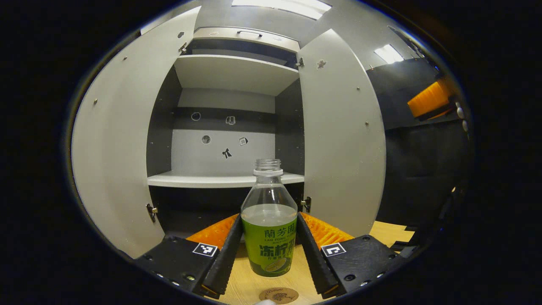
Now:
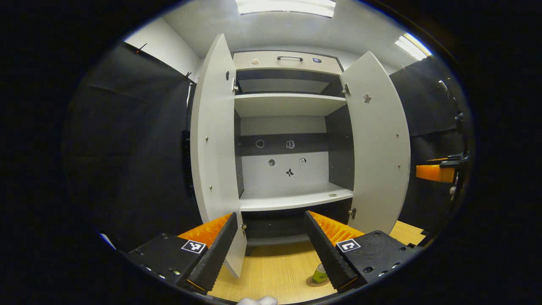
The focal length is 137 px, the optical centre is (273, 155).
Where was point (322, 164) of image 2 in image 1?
[266, 146]
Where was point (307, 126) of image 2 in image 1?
[253, 103]
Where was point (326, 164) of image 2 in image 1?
[272, 147]
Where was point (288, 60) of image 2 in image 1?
[247, 34]
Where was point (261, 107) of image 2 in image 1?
[205, 73]
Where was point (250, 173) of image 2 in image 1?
[179, 149]
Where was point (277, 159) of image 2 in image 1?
[213, 136]
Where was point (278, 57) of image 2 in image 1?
[238, 32]
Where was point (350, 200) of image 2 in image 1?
[301, 186]
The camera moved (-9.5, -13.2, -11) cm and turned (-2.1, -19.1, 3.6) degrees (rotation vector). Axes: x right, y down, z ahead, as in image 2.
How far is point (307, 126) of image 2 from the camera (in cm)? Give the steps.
Same point in image 1: (253, 103)
Lens distortion: too large to triangulate
Depth ≈ 74.9 cm
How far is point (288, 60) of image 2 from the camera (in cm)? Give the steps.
Same point in image 1: (247, 34)
Lens distortion: too large to triangulate
Depth ≈ 45.0 cm
